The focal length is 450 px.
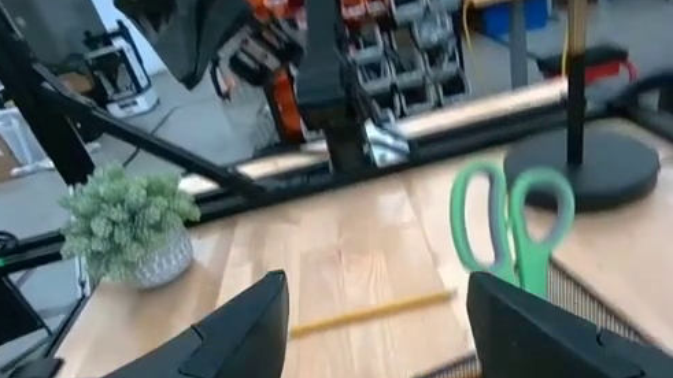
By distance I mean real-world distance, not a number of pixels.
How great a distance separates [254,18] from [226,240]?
350 millimetres

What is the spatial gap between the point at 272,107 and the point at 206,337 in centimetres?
276.3

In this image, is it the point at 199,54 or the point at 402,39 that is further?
the point at 402,39

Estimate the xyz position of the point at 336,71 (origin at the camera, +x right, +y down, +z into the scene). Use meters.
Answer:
(0.000, -0.143, 0.556)

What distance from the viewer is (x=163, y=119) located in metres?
4.596

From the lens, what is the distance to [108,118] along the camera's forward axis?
0.570 metres

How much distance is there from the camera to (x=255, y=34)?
0.322 metres

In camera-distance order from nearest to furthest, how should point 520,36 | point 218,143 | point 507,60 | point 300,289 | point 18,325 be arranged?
1. point 300,289
2. point 18,325
3. point 520,36
4. point 507,60
5. point 218,143

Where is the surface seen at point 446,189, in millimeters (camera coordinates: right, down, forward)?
(137, 1, 556)

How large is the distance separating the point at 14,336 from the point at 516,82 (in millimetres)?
2851

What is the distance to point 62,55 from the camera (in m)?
4.950

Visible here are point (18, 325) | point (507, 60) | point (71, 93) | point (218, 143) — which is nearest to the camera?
point (71, 93)

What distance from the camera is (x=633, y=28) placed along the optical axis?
3.400 meters

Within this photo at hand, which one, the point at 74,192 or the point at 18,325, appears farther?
the point at 18,325

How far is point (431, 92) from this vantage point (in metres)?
2.249

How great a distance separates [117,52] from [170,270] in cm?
530.8

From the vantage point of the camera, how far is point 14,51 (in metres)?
0.518

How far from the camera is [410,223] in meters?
0.513

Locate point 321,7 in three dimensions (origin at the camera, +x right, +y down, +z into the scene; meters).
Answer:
(-0.019, -0.229, 0.573)

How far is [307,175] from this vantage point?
65.2 cm

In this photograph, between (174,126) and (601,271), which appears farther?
(174,126)

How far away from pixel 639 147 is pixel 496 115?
0.208m

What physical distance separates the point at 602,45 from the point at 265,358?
273.9cm
